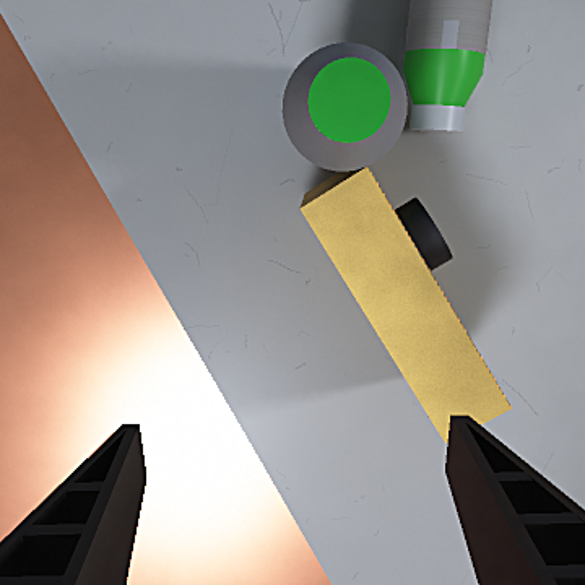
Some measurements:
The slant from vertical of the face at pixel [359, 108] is 90°.
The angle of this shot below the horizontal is 77°.
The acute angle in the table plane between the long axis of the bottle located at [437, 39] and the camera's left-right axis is 86°.
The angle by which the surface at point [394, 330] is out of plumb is 90°.
